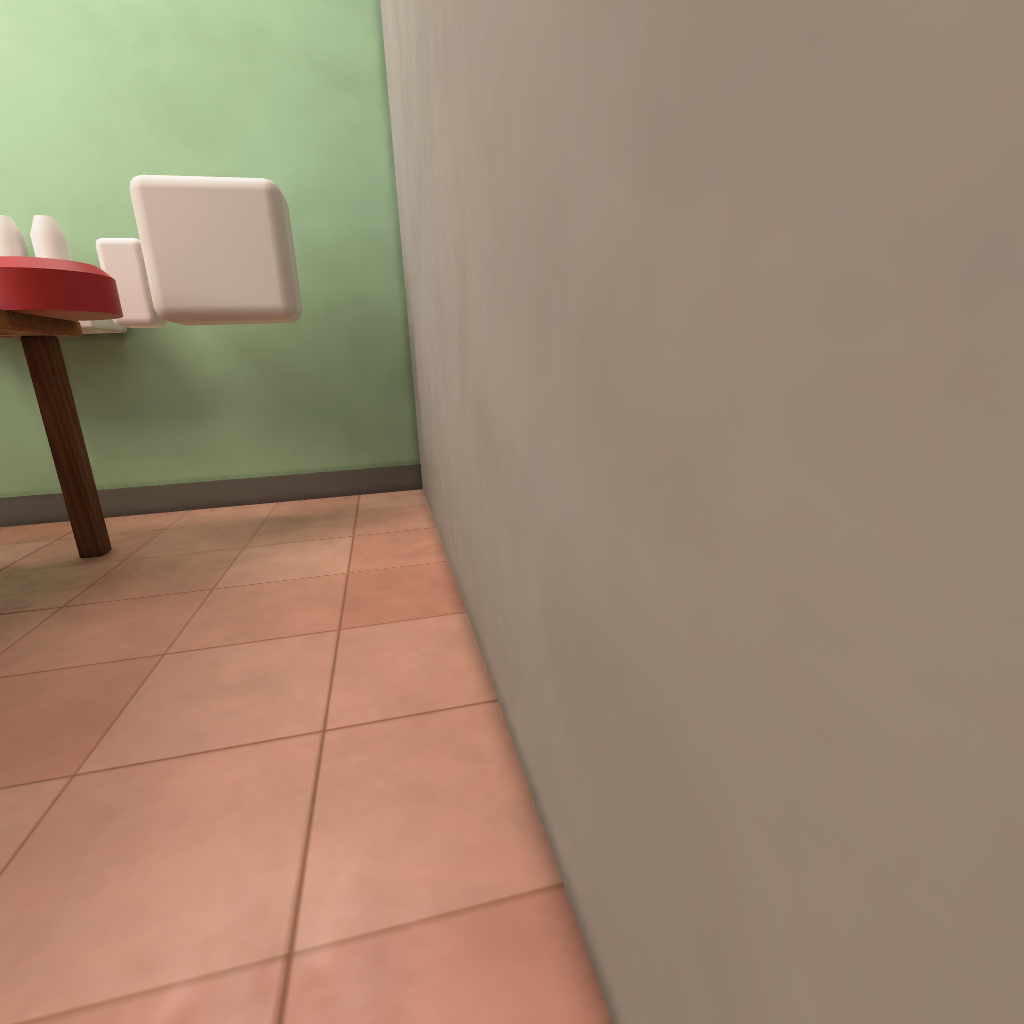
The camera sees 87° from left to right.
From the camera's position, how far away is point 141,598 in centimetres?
144.1

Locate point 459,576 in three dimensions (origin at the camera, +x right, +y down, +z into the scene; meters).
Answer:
(-0.132, 0.162, 1.359)

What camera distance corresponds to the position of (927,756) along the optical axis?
157 millimetres

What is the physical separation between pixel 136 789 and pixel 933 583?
3.221 ft

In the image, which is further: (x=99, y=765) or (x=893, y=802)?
(x=99, y=765)

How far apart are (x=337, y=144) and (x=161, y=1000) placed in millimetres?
2555

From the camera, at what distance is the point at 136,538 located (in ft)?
6.491

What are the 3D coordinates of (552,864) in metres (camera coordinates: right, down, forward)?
(0.047, 0.413, 0.633)

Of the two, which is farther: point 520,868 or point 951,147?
point 520,868

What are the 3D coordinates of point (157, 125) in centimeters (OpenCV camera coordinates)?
(-131.6, -143.5, 200.5)

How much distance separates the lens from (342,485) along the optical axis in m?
2.480

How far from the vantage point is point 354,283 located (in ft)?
7.513

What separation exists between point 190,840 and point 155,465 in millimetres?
2042

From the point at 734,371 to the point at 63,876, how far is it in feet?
2.957

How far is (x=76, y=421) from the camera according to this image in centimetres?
171.4

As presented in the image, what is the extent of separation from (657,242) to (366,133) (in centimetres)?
243.0

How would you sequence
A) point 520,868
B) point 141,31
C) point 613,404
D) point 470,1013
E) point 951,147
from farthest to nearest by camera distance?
point 141,31
point 520,868
point 470,1013
point 613,404
point 951,147

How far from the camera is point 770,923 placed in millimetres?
239

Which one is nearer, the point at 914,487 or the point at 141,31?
the point at 914,487

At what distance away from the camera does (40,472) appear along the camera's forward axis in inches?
86.59

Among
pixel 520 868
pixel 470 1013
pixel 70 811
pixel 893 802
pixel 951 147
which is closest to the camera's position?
pixel 951 147

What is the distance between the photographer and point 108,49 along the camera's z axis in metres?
1.920

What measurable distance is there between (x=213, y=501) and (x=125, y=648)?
1.324m
